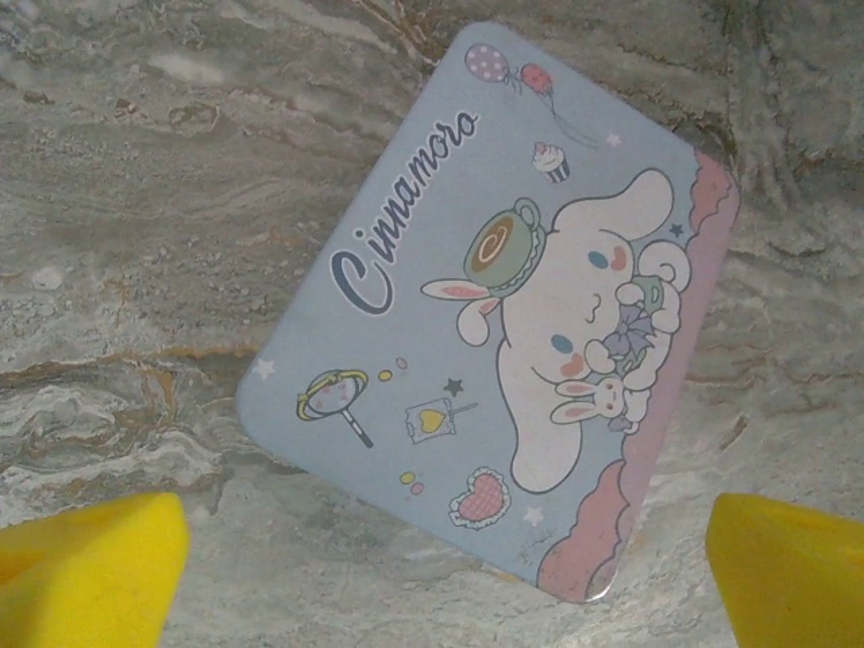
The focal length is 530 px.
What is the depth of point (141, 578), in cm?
8.2
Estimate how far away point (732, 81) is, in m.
0.324
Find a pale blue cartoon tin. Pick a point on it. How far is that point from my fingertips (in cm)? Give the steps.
Where the fingertips would meet: at (446, 524), depth ≈ 9.3 cm
Pale blue cartoon tin: at (498, 338), depth ≈ 17.2 cm
Ahead = object depth − fingertip depth = 17.2 − 9.3 = 7.9 cm
Right of the fingertips ≈ 1.8 cm
Down from the fingertips ≈ -3.1 cm
Total distance = √(ahead² + right² + down²) = √(7.9² + 1.8² + (-3.1)²) = 8.7 cm
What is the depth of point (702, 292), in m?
0.194
